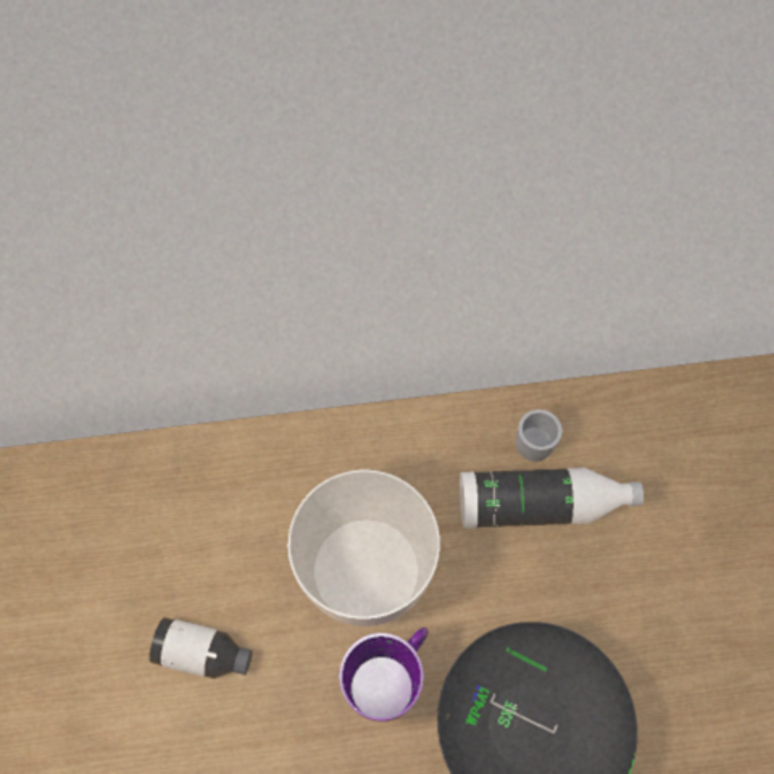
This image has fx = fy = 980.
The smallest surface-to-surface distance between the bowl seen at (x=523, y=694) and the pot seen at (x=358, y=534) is 7.6 cm.
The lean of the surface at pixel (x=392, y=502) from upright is 8 degrees.
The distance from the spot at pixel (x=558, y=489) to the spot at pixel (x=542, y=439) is 11.0 cm.
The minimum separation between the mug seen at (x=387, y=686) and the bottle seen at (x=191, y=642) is 11.8 cm.
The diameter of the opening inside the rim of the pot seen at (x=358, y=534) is 16.7 cm.
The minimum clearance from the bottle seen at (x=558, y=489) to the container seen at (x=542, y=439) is 2.2 cm.
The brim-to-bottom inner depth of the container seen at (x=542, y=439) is 4.7 cm.
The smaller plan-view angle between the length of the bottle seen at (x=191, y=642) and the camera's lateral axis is 13 degrees.
